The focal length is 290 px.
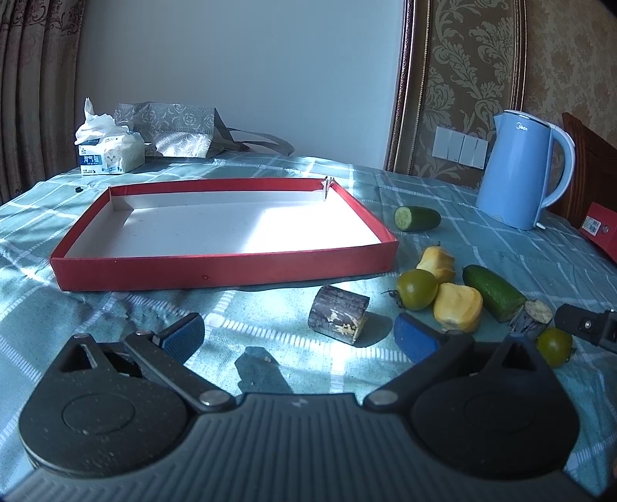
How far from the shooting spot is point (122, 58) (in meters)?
0.771

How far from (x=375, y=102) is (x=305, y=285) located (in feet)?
2.213

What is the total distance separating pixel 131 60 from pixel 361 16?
824mm

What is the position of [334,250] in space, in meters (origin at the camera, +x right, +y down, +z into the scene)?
(0.030, 0.004, 0.245)

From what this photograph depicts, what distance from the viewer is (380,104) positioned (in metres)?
0.719

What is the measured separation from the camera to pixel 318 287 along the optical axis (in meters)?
0.250

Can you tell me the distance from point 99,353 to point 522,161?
0.650m

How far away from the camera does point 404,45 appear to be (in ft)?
1.960

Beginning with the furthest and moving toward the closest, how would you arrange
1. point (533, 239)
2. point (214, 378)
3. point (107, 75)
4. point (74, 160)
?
point (74, 160)
point (107, 75)
point (533, 239)
point (214, 378)

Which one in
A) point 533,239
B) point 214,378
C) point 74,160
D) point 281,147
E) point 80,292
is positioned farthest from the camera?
point 74,160

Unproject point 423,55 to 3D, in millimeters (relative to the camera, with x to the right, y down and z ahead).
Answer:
(338, -516, 604)

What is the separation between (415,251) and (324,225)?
0.116 meters

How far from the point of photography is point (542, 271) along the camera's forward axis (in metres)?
0.312

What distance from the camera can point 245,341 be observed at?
0.184 m

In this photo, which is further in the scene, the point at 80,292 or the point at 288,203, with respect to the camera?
the point at 288,203

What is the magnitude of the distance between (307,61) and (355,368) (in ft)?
2.710

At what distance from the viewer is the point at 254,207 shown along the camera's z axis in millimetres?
378

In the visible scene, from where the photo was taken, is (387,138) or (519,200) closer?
(519,200)

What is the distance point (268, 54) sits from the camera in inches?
28.84

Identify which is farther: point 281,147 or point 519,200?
point 281,147

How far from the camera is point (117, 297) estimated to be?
7.88 inches

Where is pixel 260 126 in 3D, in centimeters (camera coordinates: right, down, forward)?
(-11.9, -36.7, 83.3)

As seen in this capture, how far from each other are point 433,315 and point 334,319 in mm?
99
